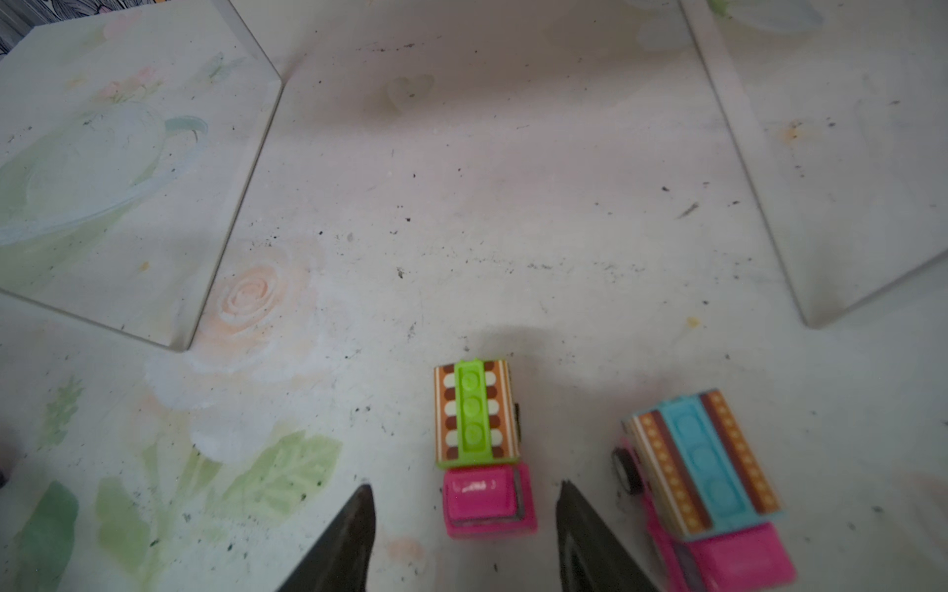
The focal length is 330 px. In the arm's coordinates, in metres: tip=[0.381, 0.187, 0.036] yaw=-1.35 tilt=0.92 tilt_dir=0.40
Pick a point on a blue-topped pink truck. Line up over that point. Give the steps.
Blue-topped pink truck: pixel (703, 461)
Spot straight below the gripper: (461, 502)
Gap right in the picture ≈ 0.063 m
Gap up in the picture ≈ 0.010 m
Picture right, in the arm's axes = (cos(yaw), sin(yaw)) = (cos(-1.35), sin(-1.35)) = (0.219, -0.976)
Picture up, in the arm's axes = (-sin(yaw), cos(yaw)) = (0.976, 0.219)
Move = gap right × picture right + gap up × picture up = 0.063 × (0.219, -0.976) + 0.010 × (0.976, 0.219) = (0.024, -0.059) m
New position = tip + move = (0.381, 0.187) + (0.024, -0.059) = (0.405, 0.128) m
Distance to move = √(0.024² + (-0.059)²) = 0.064 m
Lined up already (within 0.02 m)? 0.064 ≥ 0.02, so no
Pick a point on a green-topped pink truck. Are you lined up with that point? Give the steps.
Green-topped pink truck: pixel (476, 411)
Spot straight below the gripper: (461, 502)
Gap right in the picture ≈ 0.005 m
Gap up in the picture ≈ 0.023 m
Picture right, in the arm's axes = (cos(yaw), sin(yaw)) = (cos(-1.35), sin(-1.35)) = (0.219, -0.976)
Picture up, in the arm's axes = (-sin(yaw), cos(yaw)) = (0.976, 0.219)
Move = gap right × picture right + gap up × picture up = 0.005 × (0.219, -0.976) + 0.023 × (0.976, 0.219) = (0.024, 0.000) m
New position = tip + move = (0.381, 0.187) + (0.024, 0.000) = (0.405, 0.187) m
Distance to move = √(0.024² + 0.000²) = 0.024 m
Lined up (within 0.02 m)? 0.024 ≥ 0.02, so no
